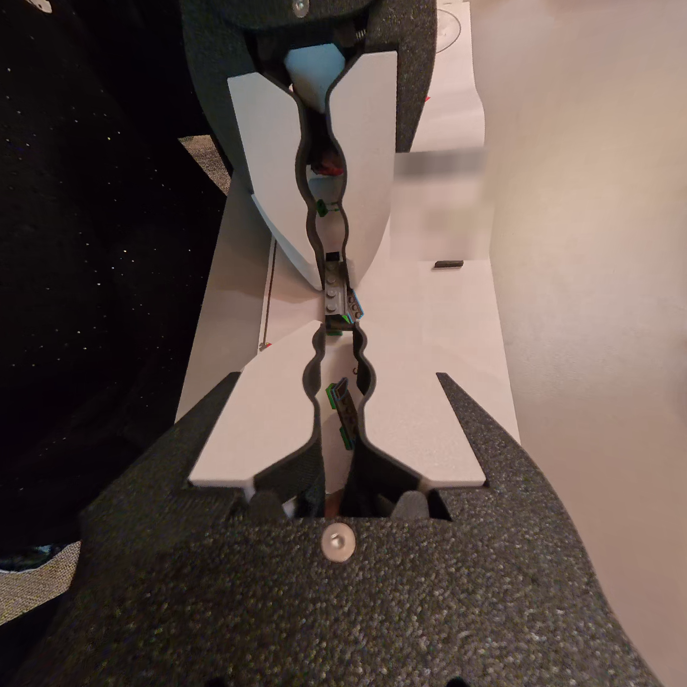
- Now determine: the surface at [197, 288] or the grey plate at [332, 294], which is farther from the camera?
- the surface at [197, 288]
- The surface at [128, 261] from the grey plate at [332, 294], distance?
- about 15.0 centimeters
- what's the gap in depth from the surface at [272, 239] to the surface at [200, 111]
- about 7.1 centimeters
